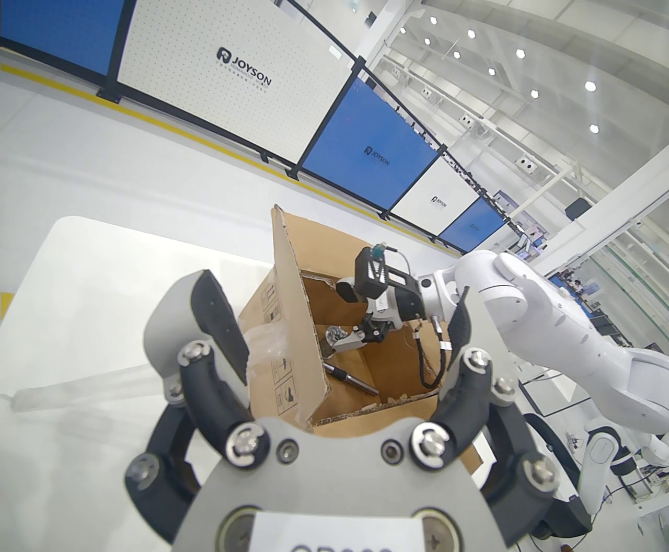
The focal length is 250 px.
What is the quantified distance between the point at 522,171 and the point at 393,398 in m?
8.102

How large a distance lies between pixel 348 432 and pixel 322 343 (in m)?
0.263

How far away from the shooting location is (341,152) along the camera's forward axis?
248.9 cm

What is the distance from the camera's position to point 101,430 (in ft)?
0.896

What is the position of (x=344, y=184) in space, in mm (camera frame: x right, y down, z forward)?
(56, -1036, 2810)

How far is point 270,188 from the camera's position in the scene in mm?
2112

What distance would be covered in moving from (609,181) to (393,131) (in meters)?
6.127

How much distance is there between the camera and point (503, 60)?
6.143 meters

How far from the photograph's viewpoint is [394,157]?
2723mm

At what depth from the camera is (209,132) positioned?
204.1cm

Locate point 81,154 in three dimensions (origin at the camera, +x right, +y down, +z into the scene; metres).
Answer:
(-1.316, -0.621, 1.173)

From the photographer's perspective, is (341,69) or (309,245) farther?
(341,69)

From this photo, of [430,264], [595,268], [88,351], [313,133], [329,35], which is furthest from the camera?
[595,268]

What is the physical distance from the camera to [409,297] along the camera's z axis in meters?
0.365

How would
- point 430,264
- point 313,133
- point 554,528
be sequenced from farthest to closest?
point 430,264 → point 313,133 → point 554,528

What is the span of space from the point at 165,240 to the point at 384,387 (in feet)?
1.803

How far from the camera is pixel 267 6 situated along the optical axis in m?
1.489

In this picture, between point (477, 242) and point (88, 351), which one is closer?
point (88, 351)

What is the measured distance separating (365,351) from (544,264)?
5.962m

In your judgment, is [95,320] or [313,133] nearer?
[95,320]

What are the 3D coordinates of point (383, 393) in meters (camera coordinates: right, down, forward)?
(0.096, 0.260, 0.548)

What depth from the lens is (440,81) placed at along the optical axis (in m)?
6.625

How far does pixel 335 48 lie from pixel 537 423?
302.4 cm
